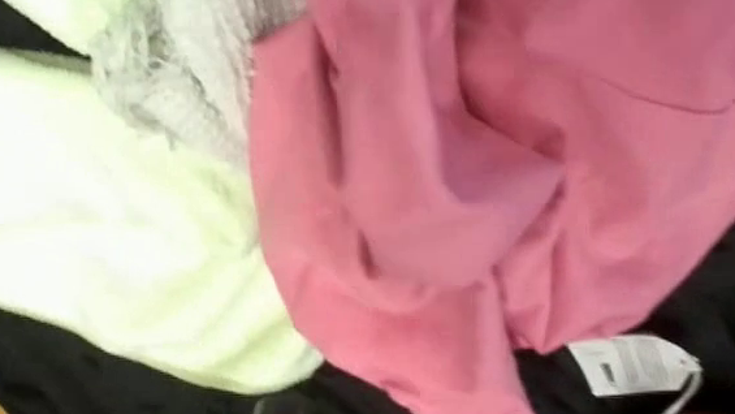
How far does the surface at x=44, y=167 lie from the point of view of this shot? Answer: 364 millimetres
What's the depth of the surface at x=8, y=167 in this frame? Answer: 366 millimetres
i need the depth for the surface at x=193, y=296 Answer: 388 millimetres
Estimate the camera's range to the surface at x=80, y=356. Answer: 439 millimetres
